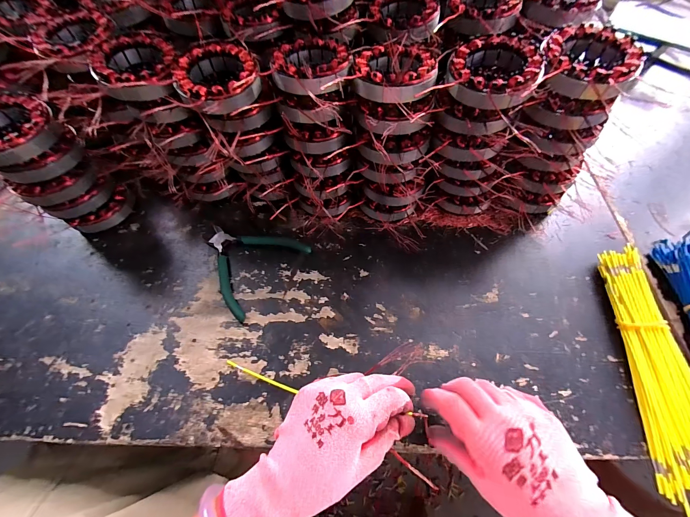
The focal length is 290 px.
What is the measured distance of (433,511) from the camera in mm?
689

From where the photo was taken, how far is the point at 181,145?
0.363 meters

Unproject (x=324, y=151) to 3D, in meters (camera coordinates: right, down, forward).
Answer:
(-0.025, -0.130, 0.357)

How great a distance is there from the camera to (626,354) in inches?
12.55

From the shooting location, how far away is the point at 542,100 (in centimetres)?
30.9

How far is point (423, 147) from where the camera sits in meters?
0.344

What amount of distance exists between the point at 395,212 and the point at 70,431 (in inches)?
16.98

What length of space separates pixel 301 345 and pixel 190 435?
0.136m

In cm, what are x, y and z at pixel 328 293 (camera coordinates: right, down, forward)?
(-2.1, 4.4, 37.2)

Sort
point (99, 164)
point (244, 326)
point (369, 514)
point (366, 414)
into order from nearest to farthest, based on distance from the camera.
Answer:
1. point (366, 414)
2. point (244, 326)
3. point (99, 164)
4. point (369, 514)

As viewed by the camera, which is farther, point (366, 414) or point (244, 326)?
point (244, 326)

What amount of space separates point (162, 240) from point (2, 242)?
0.213 m

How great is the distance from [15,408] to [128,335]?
0.115m

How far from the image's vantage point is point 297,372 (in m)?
0.321

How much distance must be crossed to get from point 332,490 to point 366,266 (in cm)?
24.1

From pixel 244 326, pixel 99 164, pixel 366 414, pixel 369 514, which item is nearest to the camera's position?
pixel 366 414

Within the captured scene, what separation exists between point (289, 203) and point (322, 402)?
273mm

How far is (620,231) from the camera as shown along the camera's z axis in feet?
1.306

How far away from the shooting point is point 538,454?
20.1 cm

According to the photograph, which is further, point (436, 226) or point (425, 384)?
point (436, 226)

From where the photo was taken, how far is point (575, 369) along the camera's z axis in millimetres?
316

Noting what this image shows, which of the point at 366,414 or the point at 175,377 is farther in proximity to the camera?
the point at 175,377

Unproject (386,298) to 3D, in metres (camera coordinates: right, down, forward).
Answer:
(0.052, 0.050, 0.367)
